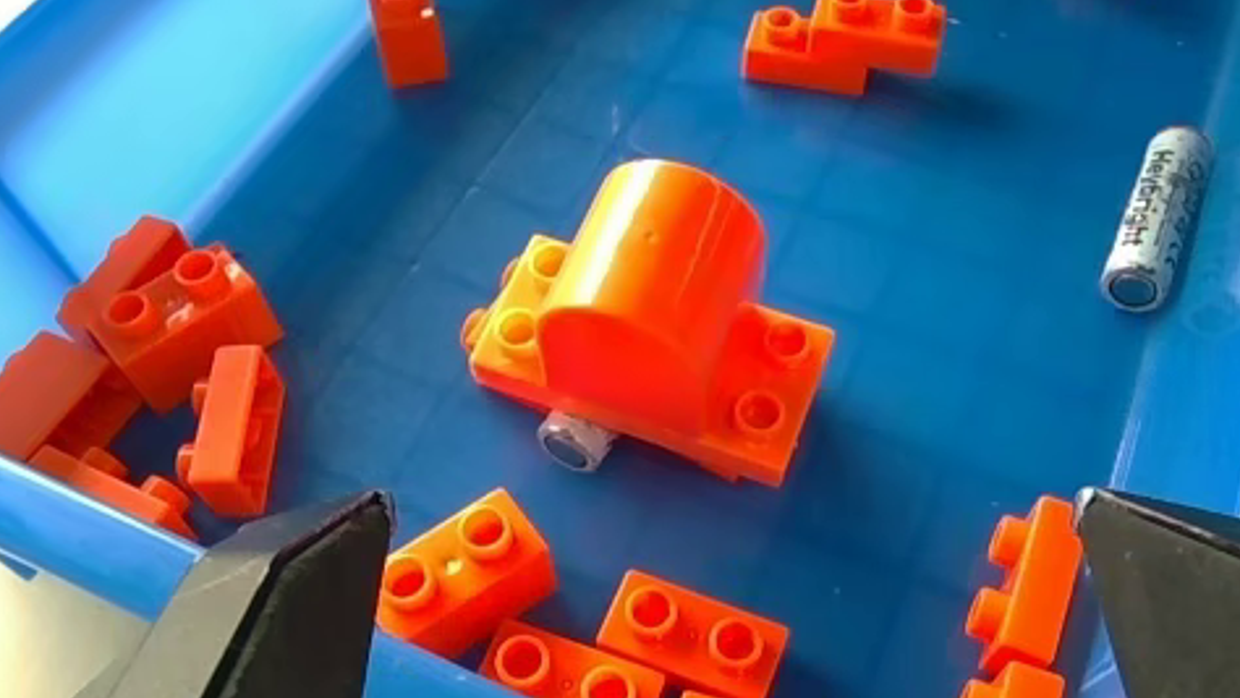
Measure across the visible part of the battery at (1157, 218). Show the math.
Physical size ≈ 1.3 cm
Endpoints: (1125, 207), (1192, 231)
Size in pixels = sqrt((1192 - 1125)^2 + (231 - 207)^2) = 71 px
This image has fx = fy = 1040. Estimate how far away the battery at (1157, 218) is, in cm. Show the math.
Depth = focal length * physical size / size in pixels = 1040 * 1.3 / 71 = 19.0 cm
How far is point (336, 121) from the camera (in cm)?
22.4
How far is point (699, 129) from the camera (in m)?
0.223
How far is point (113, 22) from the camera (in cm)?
18.0
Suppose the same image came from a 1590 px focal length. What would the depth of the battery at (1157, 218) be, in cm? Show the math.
Depth = focal length * physical size / size in pixels = 1590 * 1.3 / 71 = 29.1 cm
